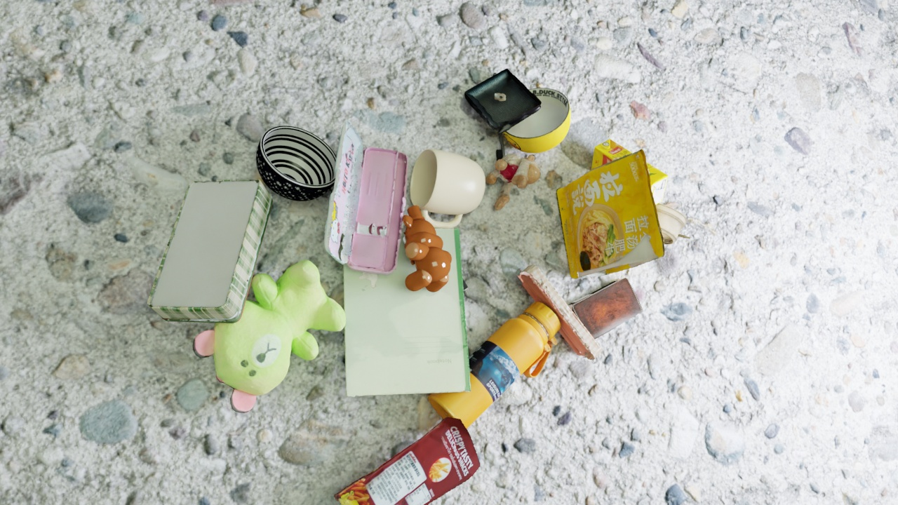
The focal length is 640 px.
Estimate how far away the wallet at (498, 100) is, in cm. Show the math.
Edges: (480, 116), (526, 86)
Actual size across the view ≈ 9.0 cm
Apparent size = √((526 - 480)² + (116 - 86)²) = 55 px
Depth = focal length · actual size / apparent size = 640 · 9.0 / 55 = 104.7 cm
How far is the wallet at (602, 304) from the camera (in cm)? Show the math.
Edges: (581, 321), (634, 292)
Actual size across the view ≈ 10.4 cm
Apparent size = √((634 - 581)² + (321 - 292)²) = 60 px
Depth = focal length · actual size / apparent size = 640 · 10.4 / 60 = 110.9 cm
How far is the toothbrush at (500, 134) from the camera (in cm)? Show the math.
Edges: (499, 72), (499, 159)
Actual size across the view ≈ 14.8 cm
Apparent size = 159 - 72 = 87 px
Depth = focal length · actual size / apparent size = 640 · 14.8 / 87 = 108.9 cm
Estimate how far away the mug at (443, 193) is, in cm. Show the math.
Edges: (446, 151), (446, 228)
Actual size across the view ≈ 12.1 cm
Apparent size = 228 - 151 = 77 px
Depth = focal length · actual size / apparent size = 640 · 12.1 / 77 = 100.6 cm
